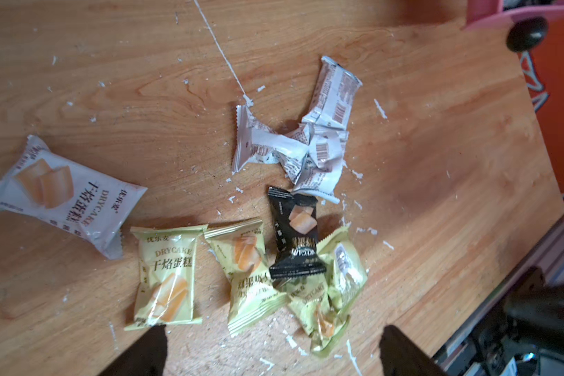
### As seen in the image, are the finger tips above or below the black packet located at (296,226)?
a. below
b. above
a. below

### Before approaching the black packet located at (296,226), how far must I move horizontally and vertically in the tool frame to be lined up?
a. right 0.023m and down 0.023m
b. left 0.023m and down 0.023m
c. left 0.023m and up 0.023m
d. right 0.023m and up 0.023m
a. right 0.023m and down 0.023m

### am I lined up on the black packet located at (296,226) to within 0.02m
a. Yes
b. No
b. No

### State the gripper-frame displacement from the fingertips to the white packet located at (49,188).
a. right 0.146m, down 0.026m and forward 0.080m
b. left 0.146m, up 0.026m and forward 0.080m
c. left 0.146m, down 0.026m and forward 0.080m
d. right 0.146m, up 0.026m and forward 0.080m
b. left 0.146m, up 0.026m and forward 0.080m

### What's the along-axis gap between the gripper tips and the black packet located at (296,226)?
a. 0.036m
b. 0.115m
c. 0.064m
b. 0.115m

